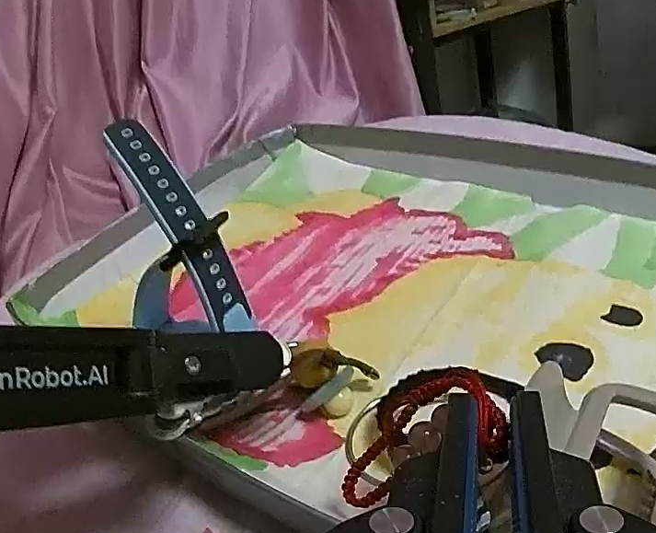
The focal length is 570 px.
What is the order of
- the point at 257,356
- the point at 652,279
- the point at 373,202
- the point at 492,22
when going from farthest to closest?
1. the point at 492,22
2. the point at 373,202
3. the point at 652,279
4. the point at 257,356

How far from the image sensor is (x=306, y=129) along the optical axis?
410 mm

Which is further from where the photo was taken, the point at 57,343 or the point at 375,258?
the point at 375,258

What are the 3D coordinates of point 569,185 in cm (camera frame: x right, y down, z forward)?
(14.0, -4.8, 30.8)

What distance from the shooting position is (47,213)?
558 mm

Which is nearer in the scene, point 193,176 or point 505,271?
point 505,271

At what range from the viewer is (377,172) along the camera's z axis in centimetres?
37.9

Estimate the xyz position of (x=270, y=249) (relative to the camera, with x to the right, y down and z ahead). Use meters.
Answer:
(-0.033, -0.009, 0.322)

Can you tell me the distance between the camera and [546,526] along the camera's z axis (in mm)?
71

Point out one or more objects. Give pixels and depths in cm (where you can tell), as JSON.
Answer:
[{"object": "white carabiner-like clip", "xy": [650, 446], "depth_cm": 15.8}, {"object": "red cord bracelet", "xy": [429, 405]}]

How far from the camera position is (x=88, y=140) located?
0.803 metres

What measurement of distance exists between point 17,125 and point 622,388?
623 mm

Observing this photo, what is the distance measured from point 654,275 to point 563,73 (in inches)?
71.44

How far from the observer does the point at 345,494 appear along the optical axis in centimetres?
16.0

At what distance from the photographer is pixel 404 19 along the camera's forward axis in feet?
2.944

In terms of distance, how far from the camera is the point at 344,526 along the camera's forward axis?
0.259 ft

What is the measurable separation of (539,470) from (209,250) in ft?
0.462

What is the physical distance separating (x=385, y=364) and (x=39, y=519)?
0.155 m
